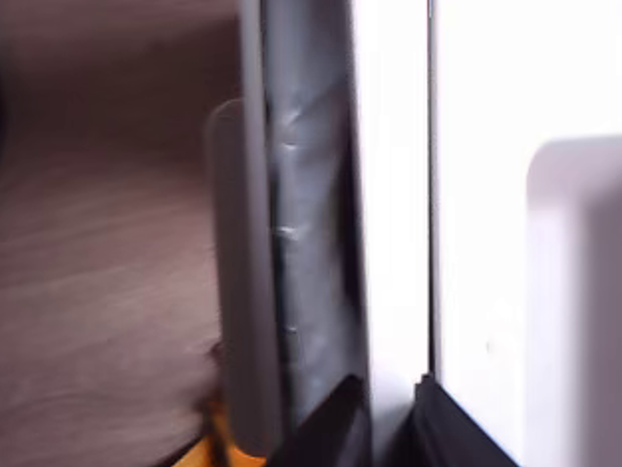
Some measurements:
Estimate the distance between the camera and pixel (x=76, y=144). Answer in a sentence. It's 871 millimeters away.
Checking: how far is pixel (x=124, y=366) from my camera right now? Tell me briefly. Maybe 920 millimeters.
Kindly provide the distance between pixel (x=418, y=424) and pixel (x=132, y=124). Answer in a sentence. They're about 792 millimeters apart.
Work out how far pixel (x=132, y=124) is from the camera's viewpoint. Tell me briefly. Approximately 873 millimeters.
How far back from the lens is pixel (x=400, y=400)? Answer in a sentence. Its depth is about 122 millimeters.
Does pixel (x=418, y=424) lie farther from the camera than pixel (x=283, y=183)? no
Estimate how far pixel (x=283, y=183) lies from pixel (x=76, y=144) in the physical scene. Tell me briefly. Best guess: 697 millimeters.
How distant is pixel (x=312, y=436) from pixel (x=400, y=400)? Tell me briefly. Around 18 millimeters.
